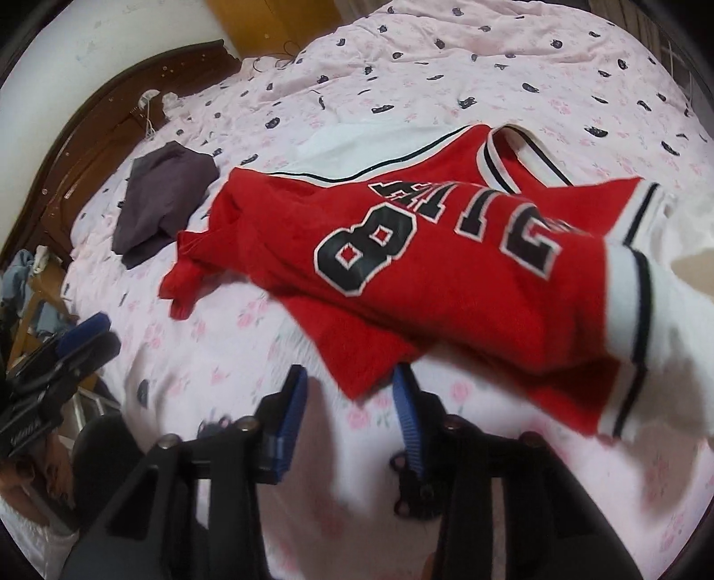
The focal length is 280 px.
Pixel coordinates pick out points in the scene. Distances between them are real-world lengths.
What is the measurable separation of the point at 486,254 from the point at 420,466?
0.074 m

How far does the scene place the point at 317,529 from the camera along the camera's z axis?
0.092 meters

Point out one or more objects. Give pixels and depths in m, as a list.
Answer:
- jersey [446, 268]: 0.095 m

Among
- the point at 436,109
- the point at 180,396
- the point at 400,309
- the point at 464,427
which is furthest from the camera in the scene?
the point at 436,109

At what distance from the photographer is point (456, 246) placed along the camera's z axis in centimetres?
9.6

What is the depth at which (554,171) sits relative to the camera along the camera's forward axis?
15.0 centimetres

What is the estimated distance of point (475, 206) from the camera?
9.9cm

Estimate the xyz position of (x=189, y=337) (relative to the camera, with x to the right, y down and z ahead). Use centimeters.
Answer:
(-12.3, 3.0, 18.5)

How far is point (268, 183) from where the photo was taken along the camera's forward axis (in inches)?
6.25

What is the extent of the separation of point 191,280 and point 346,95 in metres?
0.446

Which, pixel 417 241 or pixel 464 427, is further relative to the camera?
pixel 417 241

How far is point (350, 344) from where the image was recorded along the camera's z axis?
4.72 inches

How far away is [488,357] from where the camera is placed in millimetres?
109

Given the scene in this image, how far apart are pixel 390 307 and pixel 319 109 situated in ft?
1.522

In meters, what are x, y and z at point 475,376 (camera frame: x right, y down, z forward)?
(0.056, 0.035, 0.111)

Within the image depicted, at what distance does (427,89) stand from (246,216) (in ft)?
1.183

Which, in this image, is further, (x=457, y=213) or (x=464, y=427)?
(x=457, y=213)

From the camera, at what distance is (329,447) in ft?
0.373
